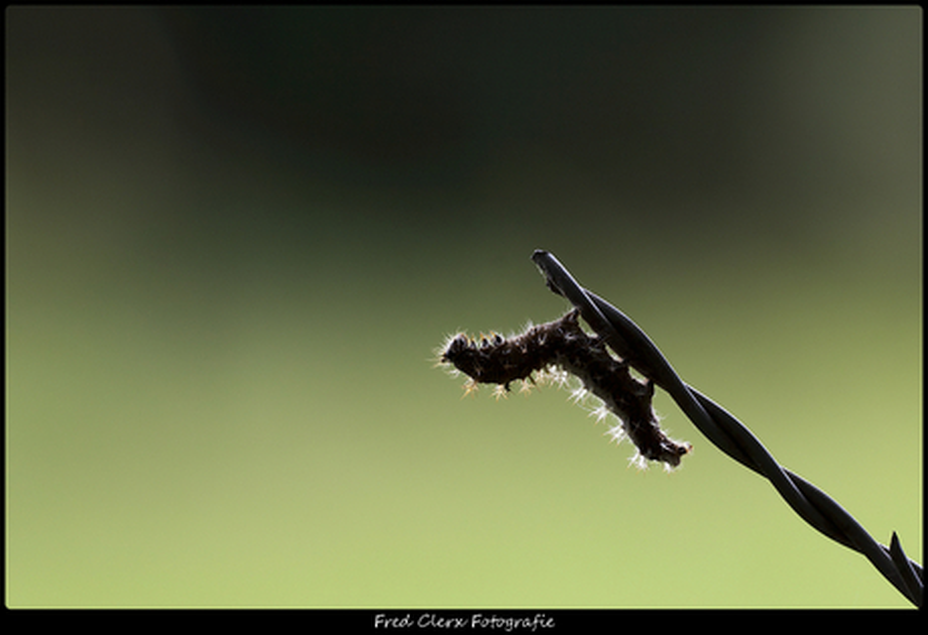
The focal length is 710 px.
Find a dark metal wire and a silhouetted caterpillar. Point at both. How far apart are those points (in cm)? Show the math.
Dark metal wire: at (731, 432), depth: about 9.5 cm
Silhouetted caterpillar: at (575, 363), depth: about 10.1 cm
Difference in the image plane: about 2.2 cm
Depth difference = 10.1 - 9.5 = 0.6 cm
Straight-line distance = sqrt(difference in the image plane^2 + depth difference^2) = sqrt(2.2^2 + 0.6^2) = 2.3 cm
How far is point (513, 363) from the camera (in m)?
0.101
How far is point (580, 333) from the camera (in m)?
0.100
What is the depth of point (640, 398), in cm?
10.0
